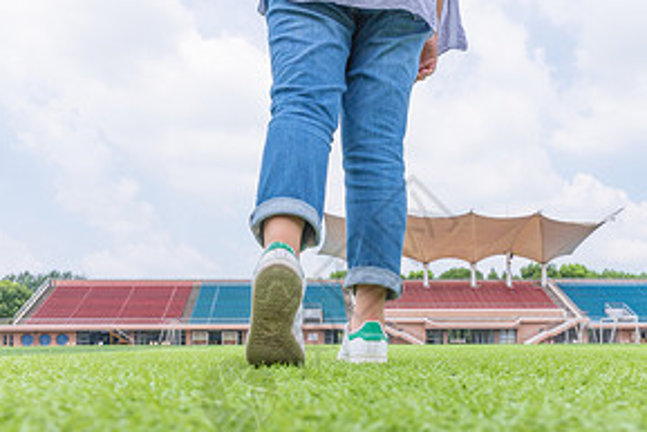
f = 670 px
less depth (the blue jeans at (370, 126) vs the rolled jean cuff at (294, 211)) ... rolled jean cuff
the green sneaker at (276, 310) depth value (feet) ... 4.4
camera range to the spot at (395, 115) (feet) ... 5.5
